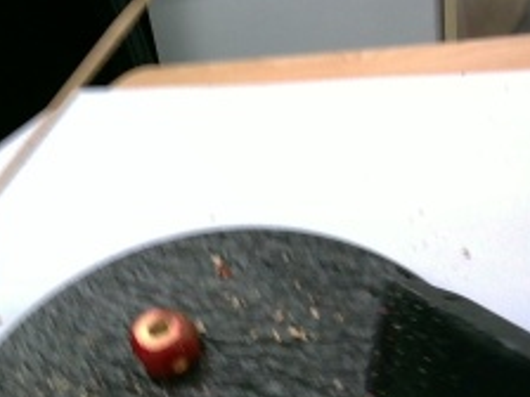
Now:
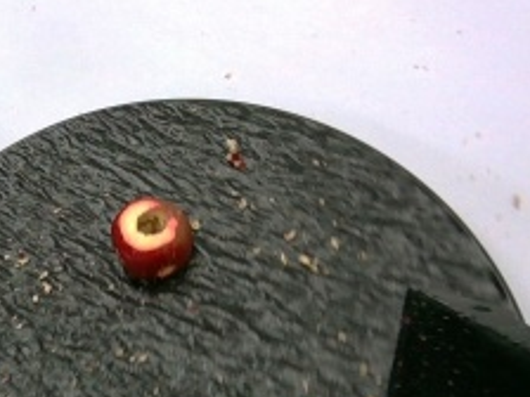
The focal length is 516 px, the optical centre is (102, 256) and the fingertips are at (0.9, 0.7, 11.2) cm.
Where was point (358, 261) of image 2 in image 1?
[336, 322]
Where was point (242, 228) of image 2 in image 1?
[239, 321]
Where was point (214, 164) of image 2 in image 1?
[207, 278]
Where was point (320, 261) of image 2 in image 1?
[307, 329]
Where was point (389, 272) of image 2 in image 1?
[363, 323]
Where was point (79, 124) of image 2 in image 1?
[96, 272]
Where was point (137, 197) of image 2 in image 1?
[145, 311]
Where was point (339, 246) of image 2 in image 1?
[319, 315]
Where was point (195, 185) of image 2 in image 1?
[195, 298]
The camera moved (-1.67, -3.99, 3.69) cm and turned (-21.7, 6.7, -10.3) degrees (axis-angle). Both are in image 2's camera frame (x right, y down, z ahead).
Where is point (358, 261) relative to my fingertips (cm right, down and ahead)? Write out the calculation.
Same point in image 1: (336, 322)
Lens distortion: small
Corrected for the turn = (336, 322) rotated by (21.7, -6.7, 10.3) degrees = (271, 161)
Disparity in y = 161 - 261 = -100 px
Pixels from centre = 161 - 256 = -95 px
Depth = (focal length * move down - pixels from centre * move ahead) / disparity = (516 * (-3.99) - (-95) * 3.69) / (-100) = (-2058.84 - (-350.55)) / (-100) = -1708.29 / (-100) = 17.1 cm
Right of the camera = (x - centre x) * depth / focal length = (358 - 102) * 17.1 / 516 = 8.5 cm
Down from the camera = (y - centre y) * depth / focal length = (261 - 256) * 17.1 / 516 = 0.2 cm
From the fingertips = (right, down, depth) - fingertips = (8.5, 0.2, 17.1) - (0.9, 0.7, 11.2) = (7.6, -0.5, 5.9) cm
If I closed now, would that point be between the fingertips? no
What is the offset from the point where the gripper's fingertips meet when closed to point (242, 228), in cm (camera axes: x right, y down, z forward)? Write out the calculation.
Same point in image 1: (239, 321)
Lens distortion: small
Corrected for the turn = (239, 321) rotated by (21.7, -6.7, 10.3) degrees = (181, 142)
Disparity in y = 142 - 228 = -86 px
Pixels from centre = 142 - 256 = -114 px
Depth = (focal length * move down - pixels from centre * move ahead) / disparity = (516 * (-3.99) - (-114) * 3.69) / (-86) = (-2058.84 - (-420.66)) / (-86) = -1638.18 / (-86) = 19.0 cm
Right of the camera = (x - centre x) * depth / focal length = (242 - 102) * 19.0 / 516 = 5.2 cm
Down from the camera = (y - centre y) * depth / focal length = (228 - 256) * 19.0 / 516 = -1.0 cm
From the fingertips = (right, down, depth) - fingertips = (5.2, -1.0, 19.0) - (0.9, 0.7, 11.2) = (4.3, -1.7, 7.8) cm
If I closed now, would that point be between the fingertips? no
